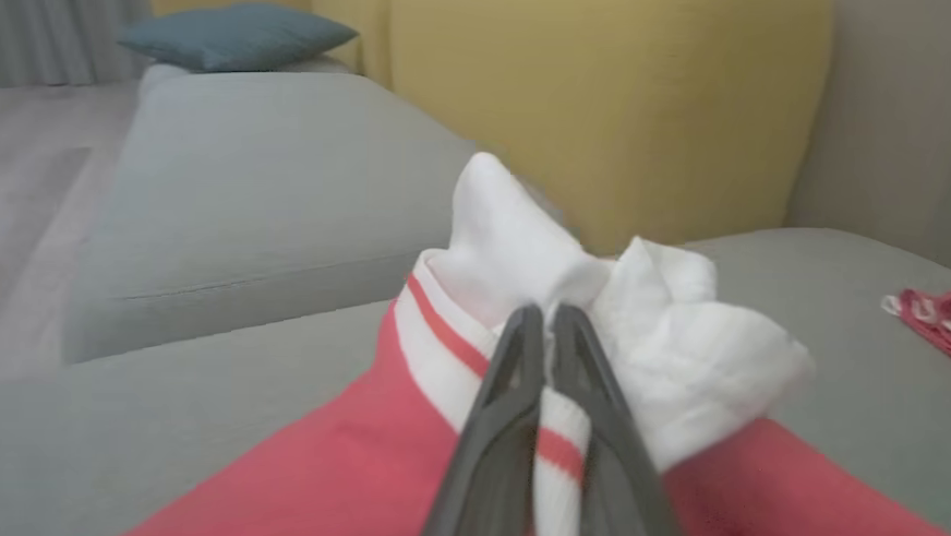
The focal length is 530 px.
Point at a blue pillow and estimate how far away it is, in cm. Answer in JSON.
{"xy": [252, 36], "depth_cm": 142.0}
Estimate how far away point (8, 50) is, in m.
2.600
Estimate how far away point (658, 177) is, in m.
0.666
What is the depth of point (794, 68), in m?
0.672
